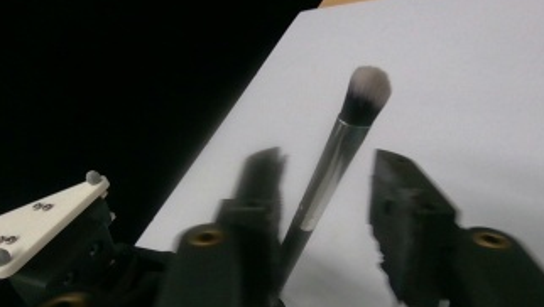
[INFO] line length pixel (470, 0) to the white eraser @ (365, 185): no white eraser in this image
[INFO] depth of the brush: 10 cm
